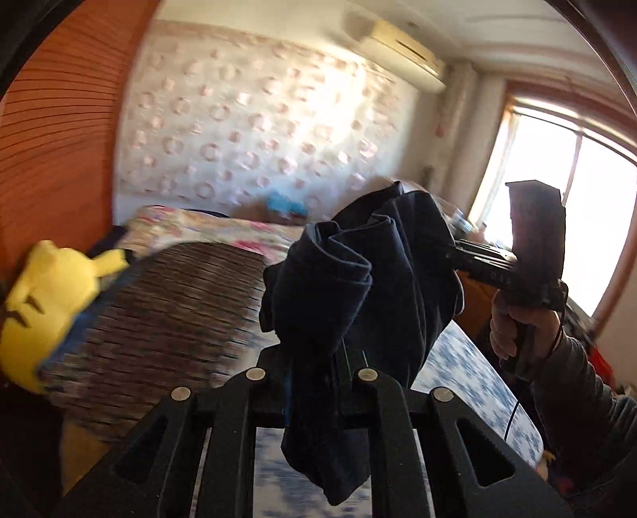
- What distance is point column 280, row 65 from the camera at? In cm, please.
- around 141.4 cm
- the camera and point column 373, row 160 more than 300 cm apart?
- nope
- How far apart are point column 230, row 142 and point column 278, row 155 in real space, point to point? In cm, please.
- around 41.0 cm
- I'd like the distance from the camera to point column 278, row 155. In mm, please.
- around 1828 mm
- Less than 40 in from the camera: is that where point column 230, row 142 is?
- nope
